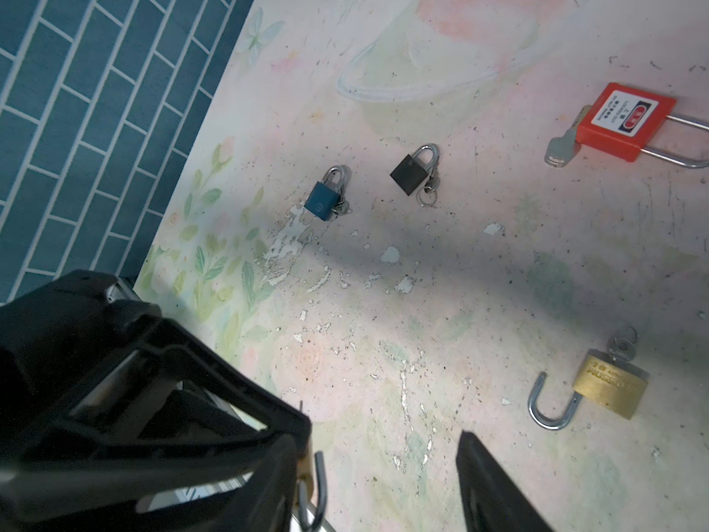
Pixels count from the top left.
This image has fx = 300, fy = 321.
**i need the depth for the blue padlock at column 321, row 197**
36.5 cm.

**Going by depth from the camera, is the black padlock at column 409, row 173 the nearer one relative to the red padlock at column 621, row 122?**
No.

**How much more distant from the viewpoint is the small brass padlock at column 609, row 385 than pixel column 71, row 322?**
8.5 cm.

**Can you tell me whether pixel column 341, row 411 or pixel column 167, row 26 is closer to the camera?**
Pixel column 341, row 411.

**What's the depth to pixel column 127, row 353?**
11.5 cm.

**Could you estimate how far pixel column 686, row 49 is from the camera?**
21.9 cm.

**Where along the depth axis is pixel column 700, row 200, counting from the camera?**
19.4 cm.

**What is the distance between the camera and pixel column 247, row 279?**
42.5 cm.

